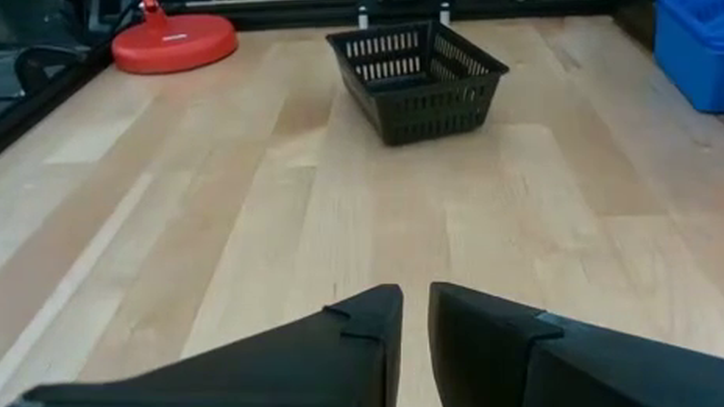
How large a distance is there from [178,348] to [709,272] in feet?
0.973

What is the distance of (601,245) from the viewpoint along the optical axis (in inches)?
12.02

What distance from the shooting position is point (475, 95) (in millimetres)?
402

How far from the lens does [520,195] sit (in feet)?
1.157

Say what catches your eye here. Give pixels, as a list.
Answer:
- black basket (420, 78)

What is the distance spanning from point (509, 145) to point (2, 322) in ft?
1.193

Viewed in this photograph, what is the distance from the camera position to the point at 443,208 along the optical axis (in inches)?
13.63

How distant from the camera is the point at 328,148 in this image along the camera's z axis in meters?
0.420

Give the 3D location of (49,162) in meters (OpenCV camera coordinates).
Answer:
(-0.265, -0.034, 0.429)

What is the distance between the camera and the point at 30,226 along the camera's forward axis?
1.166 feet

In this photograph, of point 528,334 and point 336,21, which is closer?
point 528,334

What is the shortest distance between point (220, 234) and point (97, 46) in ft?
1.328

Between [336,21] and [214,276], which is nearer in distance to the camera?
[214,276]

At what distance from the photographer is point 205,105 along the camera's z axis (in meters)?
0.506

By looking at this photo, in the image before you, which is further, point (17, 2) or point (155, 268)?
point (17, 2)

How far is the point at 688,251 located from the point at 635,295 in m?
0.057

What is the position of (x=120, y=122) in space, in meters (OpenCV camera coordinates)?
(-0.231, -0.077, 0.487)

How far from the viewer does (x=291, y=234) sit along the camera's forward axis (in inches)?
13.09
